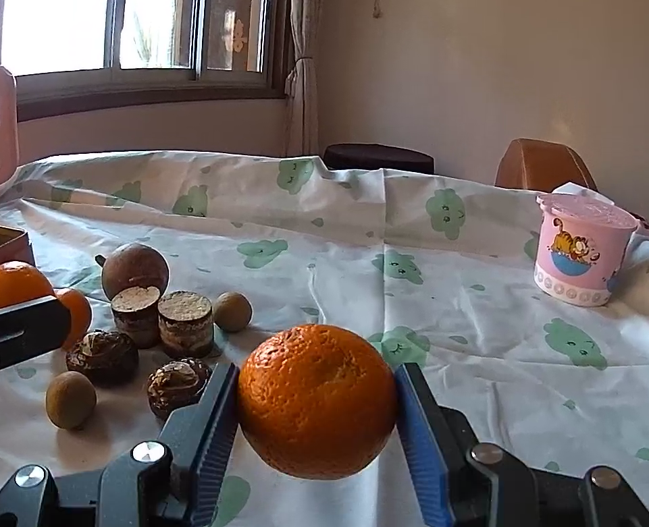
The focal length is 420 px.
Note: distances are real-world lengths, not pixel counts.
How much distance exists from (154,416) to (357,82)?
2.576 metres

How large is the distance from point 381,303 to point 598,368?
17.0 centimetres

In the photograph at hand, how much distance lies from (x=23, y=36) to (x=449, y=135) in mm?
2232

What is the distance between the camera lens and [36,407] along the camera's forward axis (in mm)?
169

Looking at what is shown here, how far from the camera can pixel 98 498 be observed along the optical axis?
59 millimetres

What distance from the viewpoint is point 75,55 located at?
120.8 centimetres

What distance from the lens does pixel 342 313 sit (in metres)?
0.289

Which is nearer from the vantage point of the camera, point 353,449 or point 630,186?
point 353,449

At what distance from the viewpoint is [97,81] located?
4.238 feet

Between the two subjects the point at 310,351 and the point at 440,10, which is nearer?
the point at 310,351

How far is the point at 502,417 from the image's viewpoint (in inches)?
7.83

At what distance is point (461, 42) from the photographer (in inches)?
83.09

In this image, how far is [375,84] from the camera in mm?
2400

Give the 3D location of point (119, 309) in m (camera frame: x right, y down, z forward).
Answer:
(-0.121, 0.027, 0.222)

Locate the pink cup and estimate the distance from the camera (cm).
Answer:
(583, 250), 30.9 cm

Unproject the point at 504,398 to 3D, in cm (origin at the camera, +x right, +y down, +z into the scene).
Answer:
(10.3, 7.7, 21.3)

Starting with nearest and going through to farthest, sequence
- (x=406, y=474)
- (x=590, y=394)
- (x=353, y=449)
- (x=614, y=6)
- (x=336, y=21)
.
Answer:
(x=353, y=449) → (x=406, y=474) → (x=590, y=394) → (x=614, y=6) → (x=336, y=21)

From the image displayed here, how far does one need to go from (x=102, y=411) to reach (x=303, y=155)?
2.341m

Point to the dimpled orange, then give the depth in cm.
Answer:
(318, 402), 9.7 cm
